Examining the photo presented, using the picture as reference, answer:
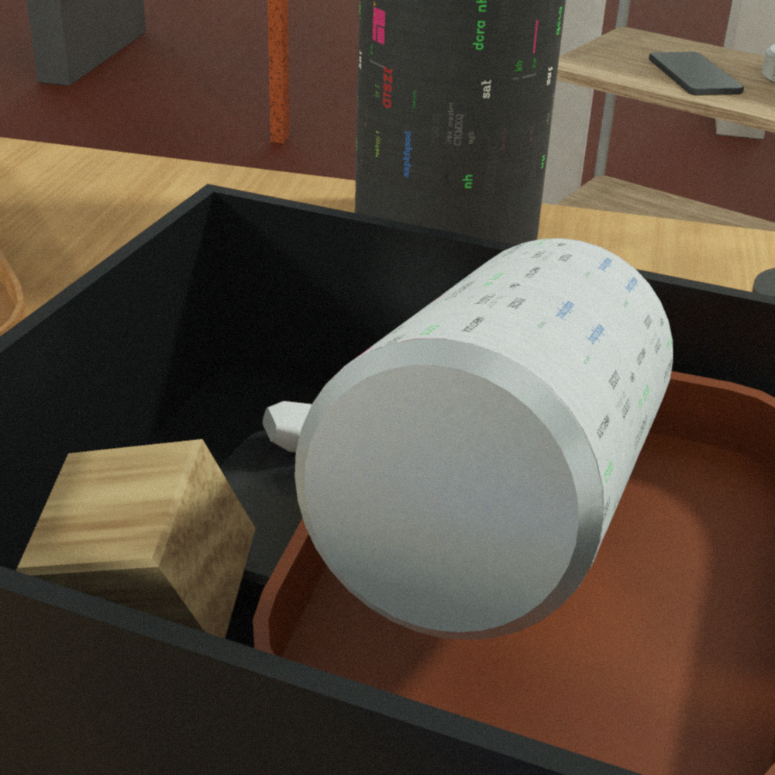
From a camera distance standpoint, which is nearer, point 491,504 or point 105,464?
point 491,504

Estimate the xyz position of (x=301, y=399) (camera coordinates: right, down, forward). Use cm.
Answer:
(-3.2, 0.4, 42.6)

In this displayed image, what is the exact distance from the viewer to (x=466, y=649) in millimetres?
294

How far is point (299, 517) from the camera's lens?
1.130 ft

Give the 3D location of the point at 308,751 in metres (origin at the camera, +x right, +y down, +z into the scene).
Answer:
(-0.015, 0.071, 0.225)

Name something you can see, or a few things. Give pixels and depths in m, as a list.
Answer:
- can [487, 441]: 0.225 m

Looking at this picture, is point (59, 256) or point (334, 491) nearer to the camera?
point (334, 491)

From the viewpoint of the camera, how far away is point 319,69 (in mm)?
3537

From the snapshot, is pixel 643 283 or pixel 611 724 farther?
pixel 643 283

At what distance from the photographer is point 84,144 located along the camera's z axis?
2.957 metres

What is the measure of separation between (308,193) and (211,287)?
0.600ft

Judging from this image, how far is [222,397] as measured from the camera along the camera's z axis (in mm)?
426

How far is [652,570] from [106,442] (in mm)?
178

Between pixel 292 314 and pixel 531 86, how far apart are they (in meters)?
0.151

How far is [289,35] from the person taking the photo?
3825 millimetres

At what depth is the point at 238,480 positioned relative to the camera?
360 mm

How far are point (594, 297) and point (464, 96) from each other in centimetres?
21.6

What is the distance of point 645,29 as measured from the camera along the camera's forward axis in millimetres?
4035
